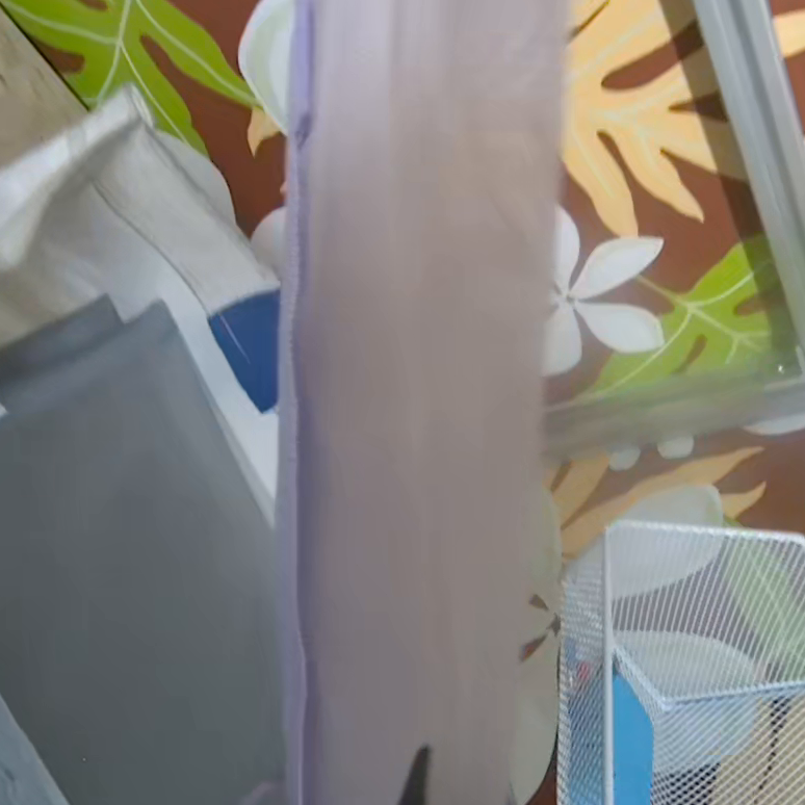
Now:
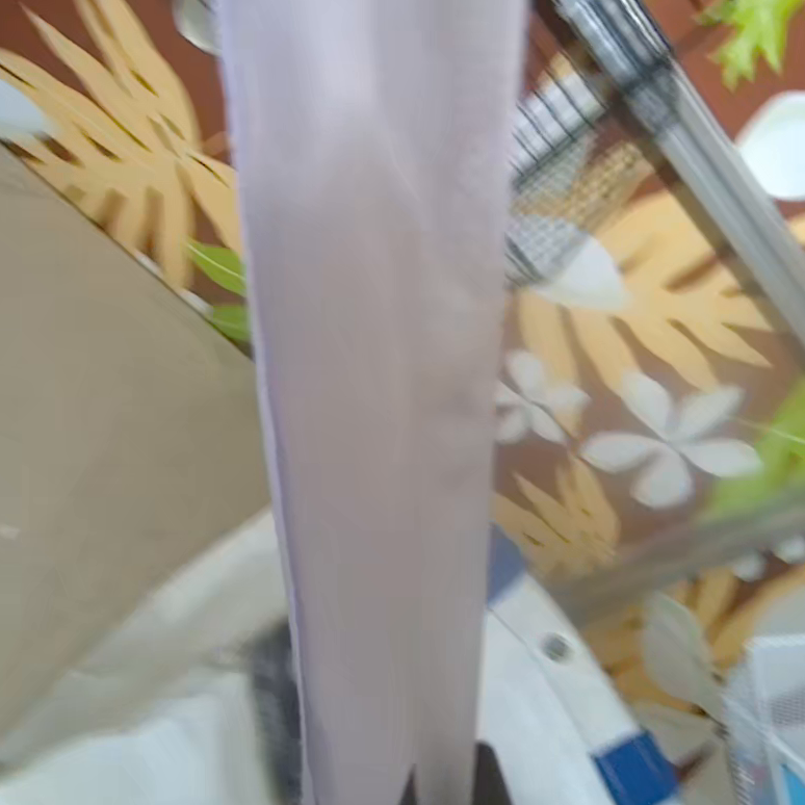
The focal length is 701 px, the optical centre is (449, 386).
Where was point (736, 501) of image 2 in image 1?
[626, 382]
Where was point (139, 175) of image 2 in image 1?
out of view
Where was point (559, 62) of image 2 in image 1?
out of view
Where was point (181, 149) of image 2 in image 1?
out of view
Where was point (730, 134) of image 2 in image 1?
out of view
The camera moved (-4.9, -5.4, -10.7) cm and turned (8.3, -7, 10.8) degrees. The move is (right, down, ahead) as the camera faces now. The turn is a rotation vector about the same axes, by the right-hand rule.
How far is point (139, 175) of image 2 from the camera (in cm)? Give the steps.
In image 1: out of view, so can't triangulate
Estimated depth ≈ 53.7 cm
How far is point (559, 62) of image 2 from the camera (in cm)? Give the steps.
In image 1: out of view, so can't triangulate
Estimated depth ≈ 42.9 cm
